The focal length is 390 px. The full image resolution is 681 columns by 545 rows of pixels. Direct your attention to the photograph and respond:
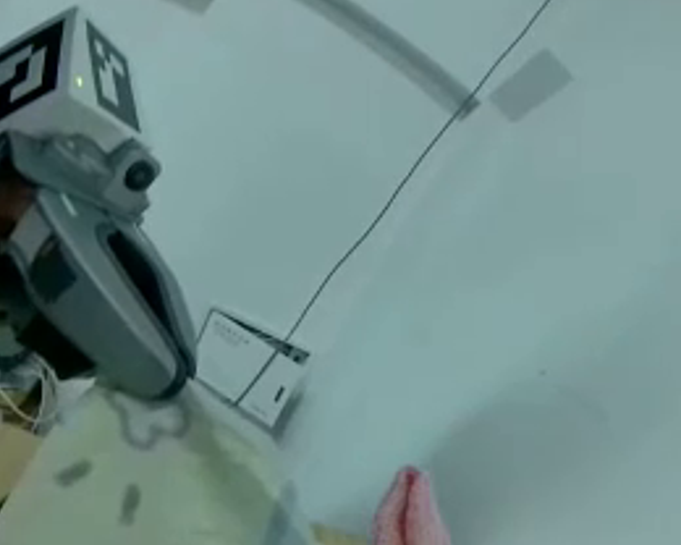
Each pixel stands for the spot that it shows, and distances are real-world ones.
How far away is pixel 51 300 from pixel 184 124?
0.930m

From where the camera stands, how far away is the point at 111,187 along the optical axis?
203 mm

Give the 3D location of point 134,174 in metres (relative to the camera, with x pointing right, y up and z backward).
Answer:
(-0.107, 0.056, -0.213)

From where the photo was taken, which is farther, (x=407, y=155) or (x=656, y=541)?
(x=407, y=155)

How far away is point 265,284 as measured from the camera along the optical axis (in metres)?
1.071

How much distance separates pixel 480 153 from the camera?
3.369ft

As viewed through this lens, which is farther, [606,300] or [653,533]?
[606,300]

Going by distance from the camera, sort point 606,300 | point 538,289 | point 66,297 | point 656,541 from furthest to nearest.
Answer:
1. point 538,289
2. point 606,300
3. point 656,541
4. point 66,297

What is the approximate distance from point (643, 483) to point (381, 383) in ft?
1.989

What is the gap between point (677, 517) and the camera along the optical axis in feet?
0.728

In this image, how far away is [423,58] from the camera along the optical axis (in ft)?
3.222

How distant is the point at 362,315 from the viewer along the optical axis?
1104 millimetres

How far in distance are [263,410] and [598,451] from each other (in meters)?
0.917

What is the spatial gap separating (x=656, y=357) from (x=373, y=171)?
825 millimetres

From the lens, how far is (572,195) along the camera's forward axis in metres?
0.638

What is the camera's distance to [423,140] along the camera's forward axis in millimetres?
1055

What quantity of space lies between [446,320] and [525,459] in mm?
366

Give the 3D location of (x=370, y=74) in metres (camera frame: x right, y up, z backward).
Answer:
(0.061, 0.492, -1.010)

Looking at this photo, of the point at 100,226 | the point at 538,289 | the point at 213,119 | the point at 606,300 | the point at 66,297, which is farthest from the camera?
the point at 213,119

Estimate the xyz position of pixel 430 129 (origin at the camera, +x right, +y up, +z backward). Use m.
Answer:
(0.221, 0.377, -1.051)

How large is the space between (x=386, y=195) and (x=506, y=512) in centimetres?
84.0

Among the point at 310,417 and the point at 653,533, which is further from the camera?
the point at 310,417

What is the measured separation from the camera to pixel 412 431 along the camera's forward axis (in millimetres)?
656
